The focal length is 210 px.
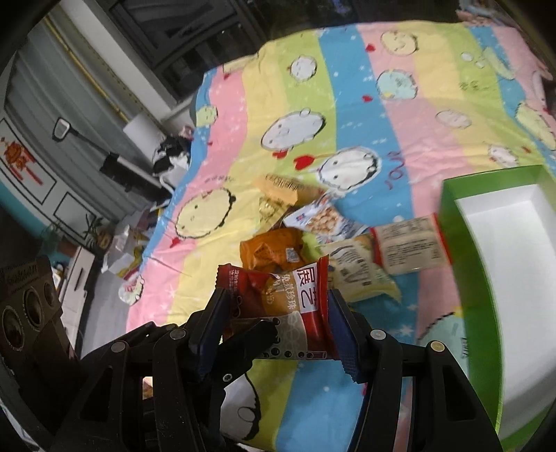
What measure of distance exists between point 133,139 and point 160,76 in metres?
0.473

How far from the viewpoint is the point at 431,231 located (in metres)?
0.200

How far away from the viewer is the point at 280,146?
1.423 ft

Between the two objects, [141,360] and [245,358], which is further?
[245,358]

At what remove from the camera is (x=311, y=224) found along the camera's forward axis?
240 mm

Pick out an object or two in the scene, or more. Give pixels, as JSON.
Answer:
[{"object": "green box", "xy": [462, 278]}]

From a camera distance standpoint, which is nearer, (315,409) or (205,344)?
(205,344)

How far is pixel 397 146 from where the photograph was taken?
296mm

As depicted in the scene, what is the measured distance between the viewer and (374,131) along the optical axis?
0.338 m

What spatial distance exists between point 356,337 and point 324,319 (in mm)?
34

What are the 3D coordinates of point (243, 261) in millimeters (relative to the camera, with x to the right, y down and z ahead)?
(-41, 31, 270)

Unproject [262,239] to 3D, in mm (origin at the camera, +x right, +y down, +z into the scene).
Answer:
(-15, 1, 247)

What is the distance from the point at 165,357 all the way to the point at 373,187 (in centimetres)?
30.2

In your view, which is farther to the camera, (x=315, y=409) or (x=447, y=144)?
(x=447, y=144)

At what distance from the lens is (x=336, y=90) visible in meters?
0.423

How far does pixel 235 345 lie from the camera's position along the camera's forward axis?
9.0cm

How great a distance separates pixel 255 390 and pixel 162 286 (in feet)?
0.828

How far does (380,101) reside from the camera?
383mm
